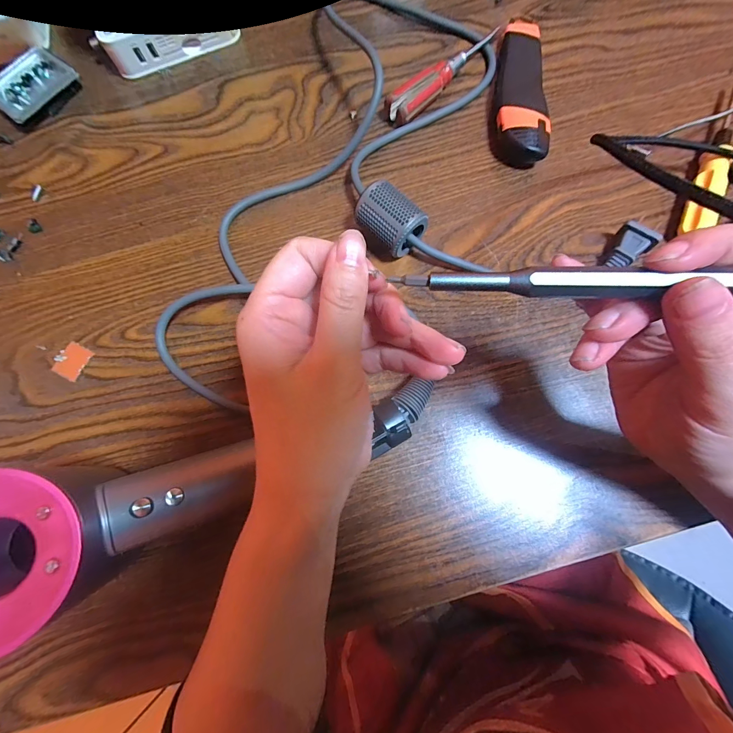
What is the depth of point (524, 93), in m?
0.291
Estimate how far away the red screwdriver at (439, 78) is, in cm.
30.8
